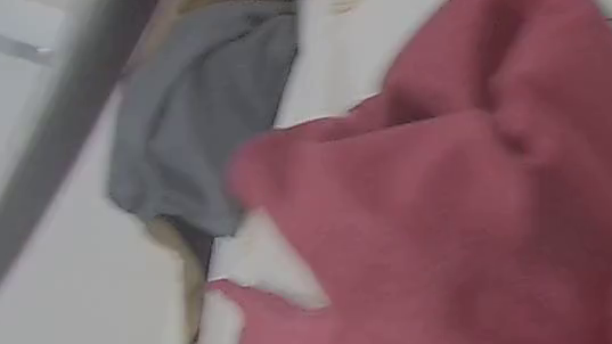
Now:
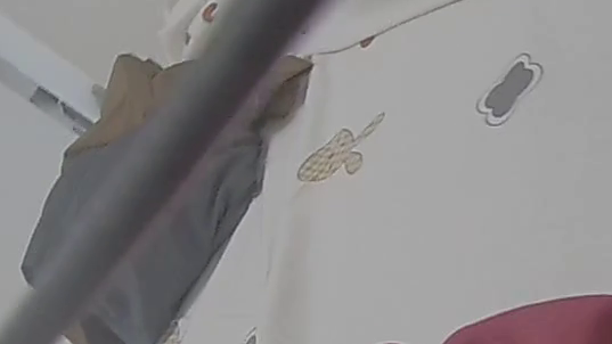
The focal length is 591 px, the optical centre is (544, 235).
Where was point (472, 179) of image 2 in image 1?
out of view
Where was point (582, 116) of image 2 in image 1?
out of view
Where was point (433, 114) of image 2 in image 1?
out of view
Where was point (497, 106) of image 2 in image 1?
out of view
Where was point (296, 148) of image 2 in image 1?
out of view
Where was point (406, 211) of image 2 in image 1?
out of view
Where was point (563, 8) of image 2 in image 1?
out of view
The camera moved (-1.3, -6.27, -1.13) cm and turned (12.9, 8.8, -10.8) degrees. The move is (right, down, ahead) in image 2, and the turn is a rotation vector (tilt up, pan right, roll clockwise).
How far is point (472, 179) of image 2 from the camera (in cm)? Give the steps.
Same point in image 1: out of view, so can't triangulate
Estimated depth ≈ 29.8 cm
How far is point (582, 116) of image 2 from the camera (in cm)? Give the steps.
Same point in image 1: out of view, so can't triangulate
Estimated depth ≈ 26.6 cm
